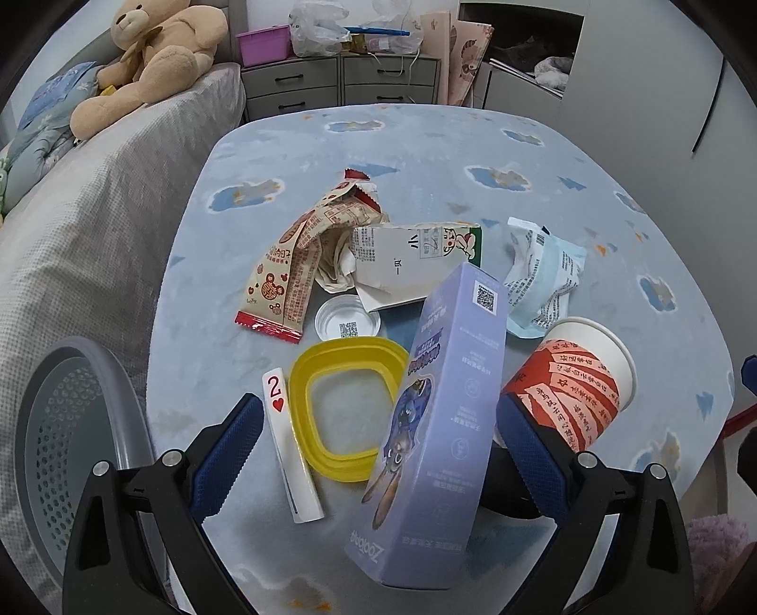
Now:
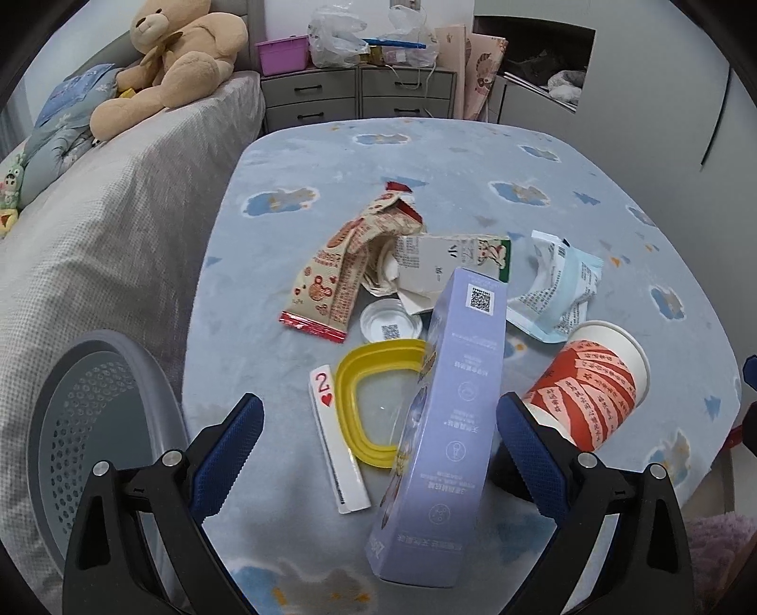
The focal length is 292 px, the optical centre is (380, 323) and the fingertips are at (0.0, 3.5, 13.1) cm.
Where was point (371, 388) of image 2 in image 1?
[327, 390]
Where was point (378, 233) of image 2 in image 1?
[329, 225]
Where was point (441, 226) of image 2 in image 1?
[410, 215]
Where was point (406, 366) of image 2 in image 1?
[366, 366]
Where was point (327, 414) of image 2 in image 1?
[279, 420]
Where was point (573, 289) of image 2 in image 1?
[552, 280]
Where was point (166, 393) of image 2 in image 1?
[131, 399]
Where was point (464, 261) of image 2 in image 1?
[427, 253]
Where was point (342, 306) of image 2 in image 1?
[296, 304]
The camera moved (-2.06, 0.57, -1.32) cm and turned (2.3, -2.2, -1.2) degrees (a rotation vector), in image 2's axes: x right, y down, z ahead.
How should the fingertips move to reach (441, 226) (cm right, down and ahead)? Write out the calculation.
In image 1: (410, 215)
Lens distortion: too large to triangulate
Depth by eye ≈ 26.7 cm
Right of the camera ≈ 6.0 cm
Down from the camera ≈ -9.3 cm
From the fingertips = (right, down, depth) - fingertips = (6.0, -9.3, 26.7) - (0.0, 3.5, 13.1) = (6.0, -12.8, 13.6) cm
Between the fingers? no
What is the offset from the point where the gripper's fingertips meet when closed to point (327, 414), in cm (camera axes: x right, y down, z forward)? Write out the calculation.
In image 1: (279, 420)
Lens distortion: too large to triangulate
Depth by eye ≈ 15.3 cm
Right of the camera ≈ -2.9 cm
Down from the camera ≈ 5.0 cm
From the fingertips = (right, down, depth) - fingertips = (-2.9, 5.0, 15.3) - (0.0, 3.5, 13.1) = (-2.9, 1.5, 2.2) cm
Between the fingers? no
